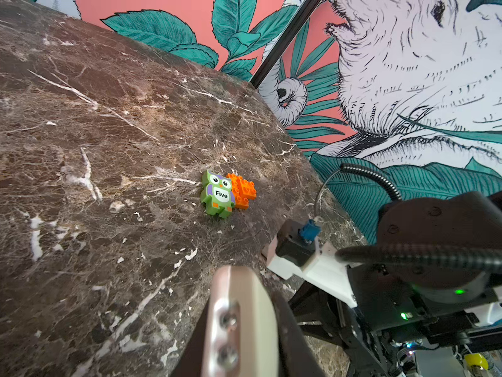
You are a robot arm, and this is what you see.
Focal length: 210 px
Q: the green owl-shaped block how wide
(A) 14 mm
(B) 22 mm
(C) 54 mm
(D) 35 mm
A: (C) 54 mm
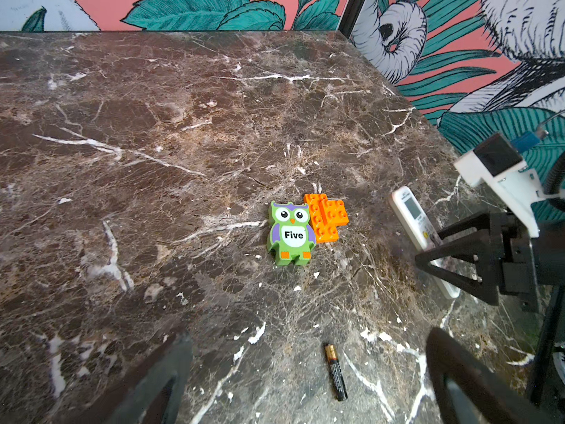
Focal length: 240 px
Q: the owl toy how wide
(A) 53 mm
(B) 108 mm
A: (A) 53 mm
